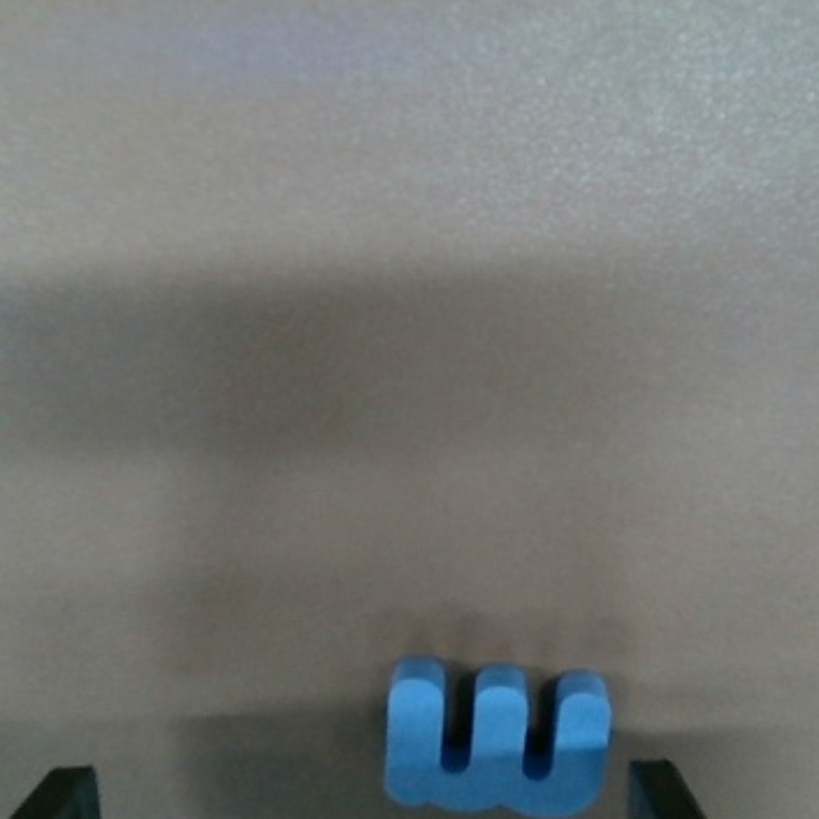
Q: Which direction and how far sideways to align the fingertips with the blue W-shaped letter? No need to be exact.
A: Right by 2cm
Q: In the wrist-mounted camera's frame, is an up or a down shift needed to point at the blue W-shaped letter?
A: Up
